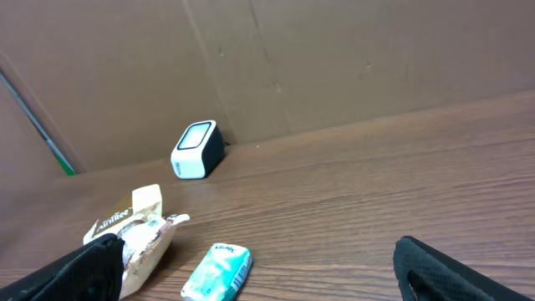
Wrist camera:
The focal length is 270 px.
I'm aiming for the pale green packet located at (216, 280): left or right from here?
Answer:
Left.
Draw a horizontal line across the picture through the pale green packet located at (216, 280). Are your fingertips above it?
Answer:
Yes.
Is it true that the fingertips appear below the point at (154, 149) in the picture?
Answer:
Yes.
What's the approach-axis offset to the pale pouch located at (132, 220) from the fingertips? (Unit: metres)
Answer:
0.248 metres.
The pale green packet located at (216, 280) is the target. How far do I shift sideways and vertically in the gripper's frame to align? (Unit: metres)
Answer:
0.054 metres left, 0.179 metres down.
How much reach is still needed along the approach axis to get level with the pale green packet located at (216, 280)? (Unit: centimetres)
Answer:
13.5 centimetres.
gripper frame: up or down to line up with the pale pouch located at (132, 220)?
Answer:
Down.
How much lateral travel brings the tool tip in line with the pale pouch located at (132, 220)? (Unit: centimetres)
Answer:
19.9 centimetres left.
